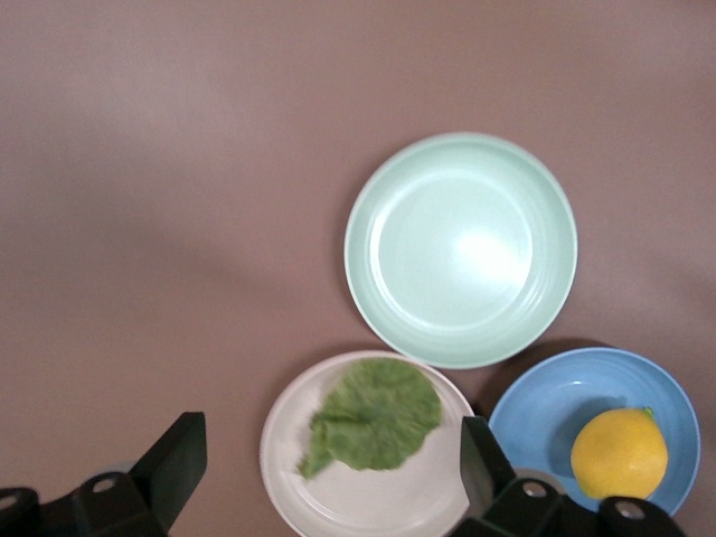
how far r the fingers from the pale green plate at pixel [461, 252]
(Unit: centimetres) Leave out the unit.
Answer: 25.4
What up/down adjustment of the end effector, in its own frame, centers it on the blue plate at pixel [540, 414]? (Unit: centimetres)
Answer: down by 8.9
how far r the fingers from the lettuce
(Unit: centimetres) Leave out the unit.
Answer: 24.0
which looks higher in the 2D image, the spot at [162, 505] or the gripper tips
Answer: the gripper tips
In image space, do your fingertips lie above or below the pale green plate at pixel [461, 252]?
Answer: below
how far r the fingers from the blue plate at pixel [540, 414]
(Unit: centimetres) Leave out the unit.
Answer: 30.1
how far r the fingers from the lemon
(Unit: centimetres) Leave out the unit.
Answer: 29.6
